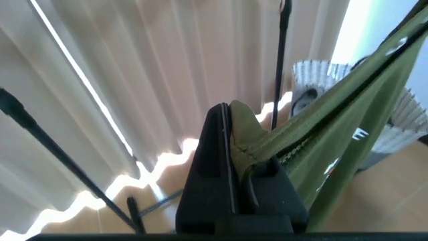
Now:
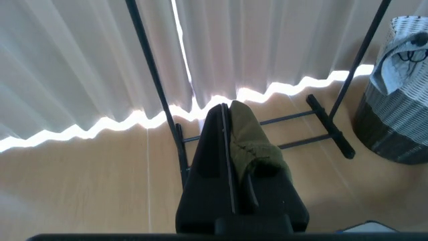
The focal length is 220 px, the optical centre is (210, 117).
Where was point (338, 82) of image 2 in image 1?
[270, 114]
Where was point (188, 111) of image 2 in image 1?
[138, 178]
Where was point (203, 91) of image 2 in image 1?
[147, 155]
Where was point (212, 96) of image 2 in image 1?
[158, 157]
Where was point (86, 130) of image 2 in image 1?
[24, 232]
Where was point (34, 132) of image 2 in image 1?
out of view
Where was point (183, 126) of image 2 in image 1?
[136, 197]
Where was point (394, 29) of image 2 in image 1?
[295, 77]
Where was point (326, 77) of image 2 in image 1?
[260, 112]
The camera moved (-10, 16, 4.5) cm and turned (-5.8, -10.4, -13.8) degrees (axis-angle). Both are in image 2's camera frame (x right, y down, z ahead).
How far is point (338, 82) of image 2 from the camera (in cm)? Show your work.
In image 1: (270, 114)
Lens distortion: small
Corrected for the turn = (270, 114) rotated by (5.8, 10.4, 13.8) degrees = (317, 111)
Parallax in y = 111 − 82 = 29 px
Pixels from centre = 111 − 117 = -6 px
Depth = (focal length × move down − pixels from centre × move ahead) / parallax = (220 × 16 − (-6) × 4.5) / 29 = (3520 − (-27)) / 29 = 3547 / 29 = 122.3 cm
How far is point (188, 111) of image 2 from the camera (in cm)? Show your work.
In image 1: (138, 178)
Lens distortion: small
Corrected for the turn = (138, 178) rotated by (5.8, 10.4, 13.8) degrees = (172, 140)
Parallax in y = 140 − 111 = 29 px
Pixels from centre = 140 − 117 = 23 px
Depth = (focal length × move down − pixels from centre × move ahead) / parallax = (220 × 16 − 23 × 4.5) / 29 = (3520 − 103.5) / 29 = 3416.5 / 29 = 117.8 cm
